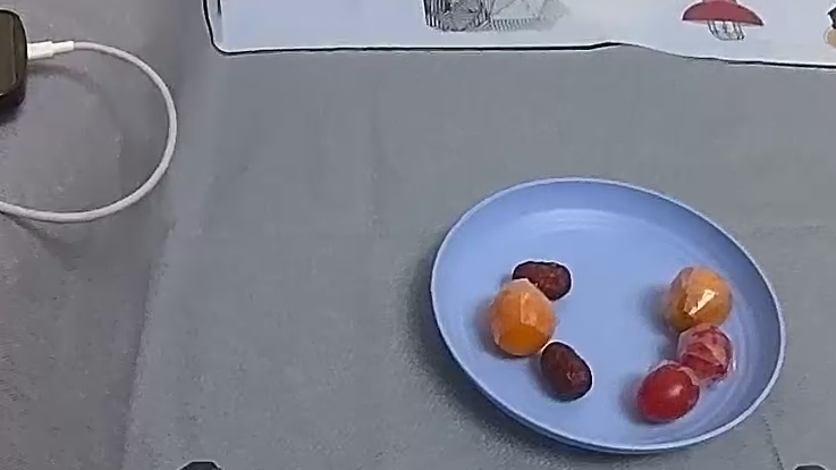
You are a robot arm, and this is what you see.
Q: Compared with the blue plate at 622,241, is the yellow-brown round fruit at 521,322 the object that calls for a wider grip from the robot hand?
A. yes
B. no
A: B
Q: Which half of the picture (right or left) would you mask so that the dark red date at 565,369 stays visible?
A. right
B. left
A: B
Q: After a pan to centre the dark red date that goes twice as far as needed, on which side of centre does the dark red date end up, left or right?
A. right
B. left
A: B
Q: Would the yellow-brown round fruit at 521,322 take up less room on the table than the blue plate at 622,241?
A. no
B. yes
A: B
